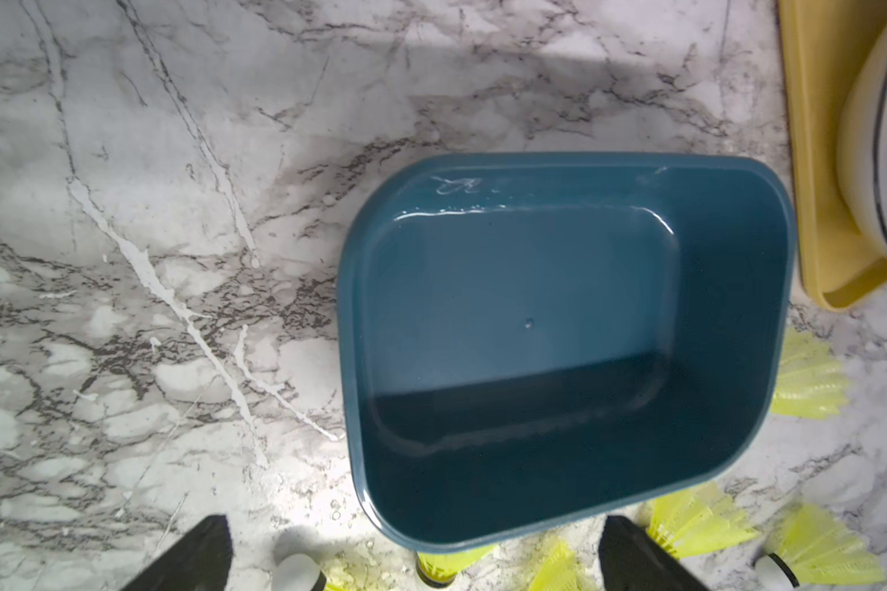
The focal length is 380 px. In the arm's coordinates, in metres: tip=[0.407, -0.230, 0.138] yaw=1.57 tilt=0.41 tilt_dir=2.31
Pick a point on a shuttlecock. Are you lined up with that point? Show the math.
Shuttlecock: pixel (815, 551)
Spot straight below the gripper: (360, 422)
Gap right in the picture ≈ 0.395 m
Gap up in the picture ≈ -0.185 m
Picture right, in the arm's axes = (cos(yaw), sin(yaw)) = (cos(1.57), sin(1.57)) = (0.001, 1.000)
Picture up, in the arm's axes = (-sin(yaw), cos(yaw)) = (-1.000, 0.001)
Move = gap right × picture right + gap up × picture up = 0.395 × (0.001, 1.000) + (-0.185) × (-1.000, 0.001) = (0.185, 0.395) m
New position = tip + move = (0.407, -0.230) + (0.185, 0.395) = (0.592, 0.165) m
Distance to move = √(0.185² + 0.395²) = 0.436 m
Lined up (within 0.02 m)? 0.436 ≥ 0.02, so no
